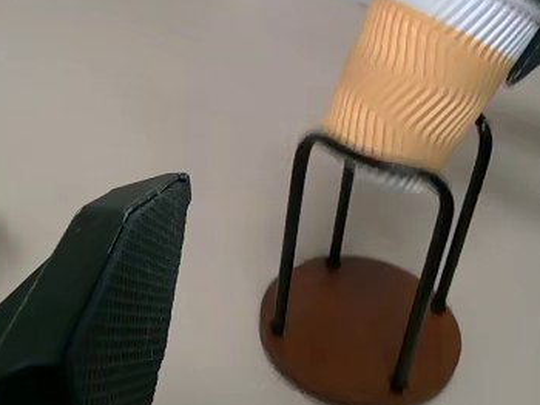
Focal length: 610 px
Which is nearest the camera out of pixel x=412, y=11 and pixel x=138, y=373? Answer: Pixel x=138, y=373.
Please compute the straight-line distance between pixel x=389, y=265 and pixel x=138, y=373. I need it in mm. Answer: 252mm.
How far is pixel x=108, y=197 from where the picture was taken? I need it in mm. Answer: 87mm.
